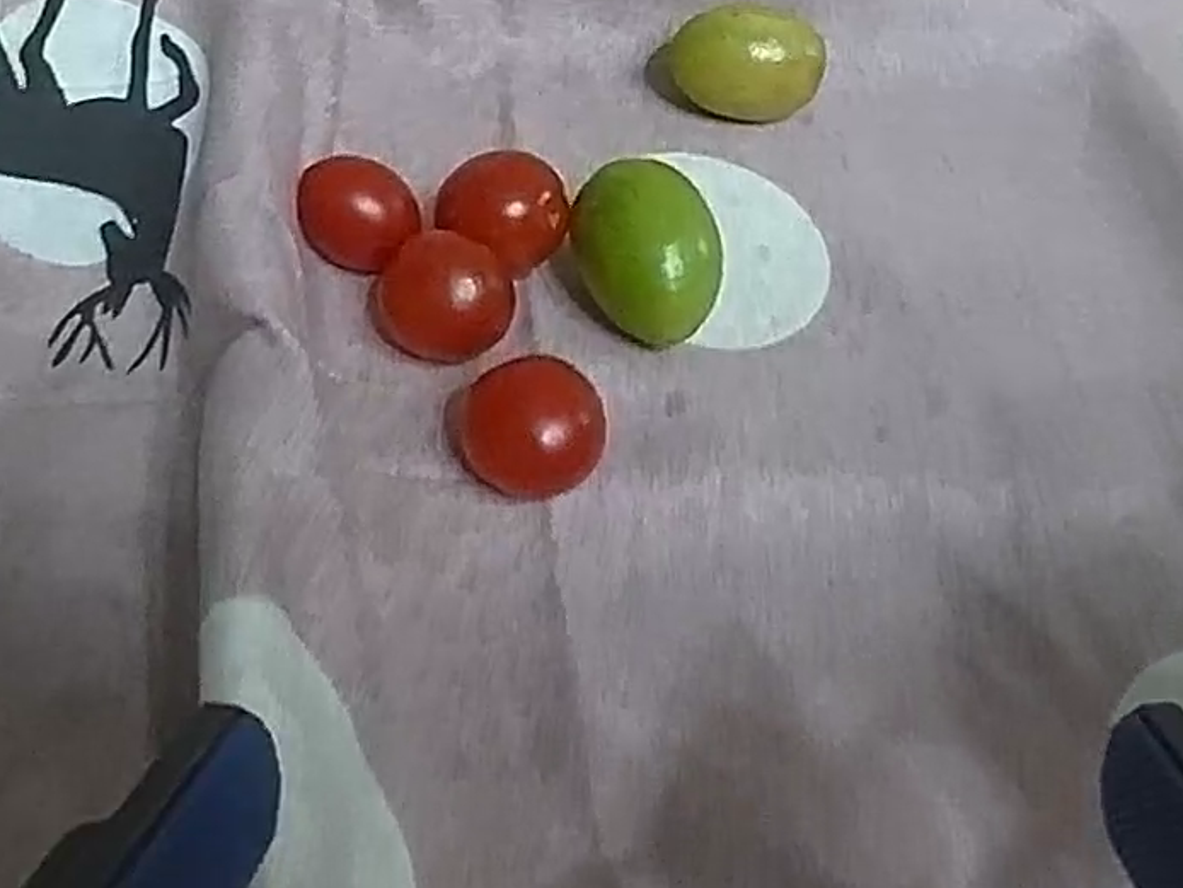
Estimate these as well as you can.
**Question:** Sweeping your gaze from the left side of the picture, which of the green fruit near [640, 229] or the oval fruit near [442, 305] would you notice earlier?
Options: the oval fruit | the green fruit
**Answer:** the oval fruit

**Question:** If the gripper were directly over the oval fruit near [442, 305] but should be over the green fruit near [640, 229], which way should it shift to correct the error, right or left?
Options: left | right
**Answer:** right

